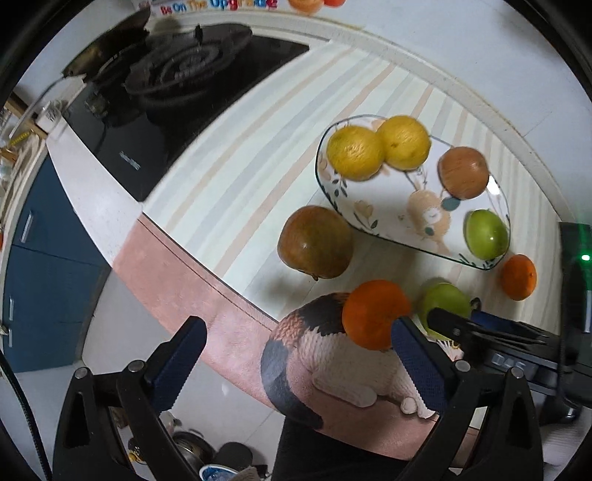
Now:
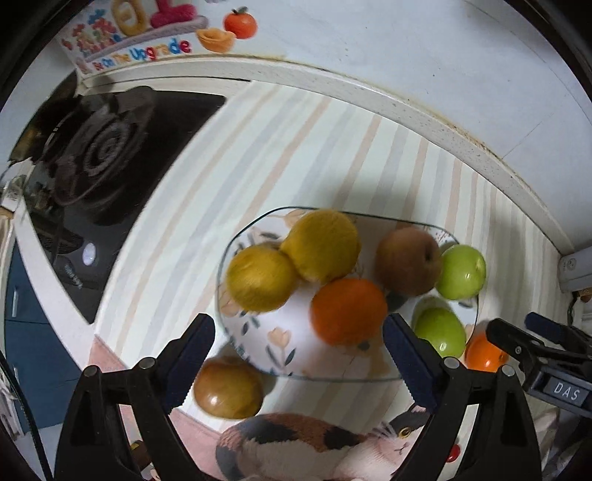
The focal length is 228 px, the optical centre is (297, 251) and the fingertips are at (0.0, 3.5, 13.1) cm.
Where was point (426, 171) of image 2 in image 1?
[465, 133]
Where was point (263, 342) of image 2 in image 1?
[350, 208]
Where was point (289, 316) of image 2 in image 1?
[373, 192]
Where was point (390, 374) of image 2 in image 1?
[453, 256]
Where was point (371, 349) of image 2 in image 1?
[435, 236]
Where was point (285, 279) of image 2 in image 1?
[378, 155]
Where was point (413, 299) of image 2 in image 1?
[466, 203]
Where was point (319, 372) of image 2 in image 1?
[400, 239]
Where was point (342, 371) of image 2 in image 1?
[417, 244]
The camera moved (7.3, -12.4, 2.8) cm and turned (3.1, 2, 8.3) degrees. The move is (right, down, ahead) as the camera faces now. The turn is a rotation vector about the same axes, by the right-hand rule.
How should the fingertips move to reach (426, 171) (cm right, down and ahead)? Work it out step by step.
Same point in image 1: (465, 133)
Lens distortion: too large to triangulate
Estimated depth ≈ 26.4 cm
Right of the camera ≈ 17.7 cm
Down from the camera ≈ -11.0 cm
From the fingertips = (right, down, depth) - fingertips = (17.7, -11.0, 26.4) - (0.0, 3.5, 13.1) = (17.7, -14.5, 13.3) cm
Would closing now pinch that exact spot? no
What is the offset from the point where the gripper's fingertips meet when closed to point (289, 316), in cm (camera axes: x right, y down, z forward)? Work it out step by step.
Same point in image 1: (373, 192)
Lens distortion: small
With the camera's turn undone = (373, 192) rotated by (-3.1, -2, -8.3) degrees = (355, 196)
Shift in y = 196 - 316 = -120 px
Pixels from centre = 196 - 251 = -55 px
Depth = (focal length · move down - pixels from centre · move ahead) / shift = (228 · (-12.4) - (-55) · 2.8) / (-120) = (-2827.2 - (-154)) / (-120) = -2673.2 / (-120) = 22.3 cm
Right of the camera ≈ -0.8 cm
Down from the camera ≈ 6.6 cm
From the fingertips = (right, down, depth) - fingertips = (-0.8, 6.6, 22.3) - (0.0, 3.5, 13.1) = (-0.8, 3.1, 9.2) cm
Would closing now pinch that exact spot? no
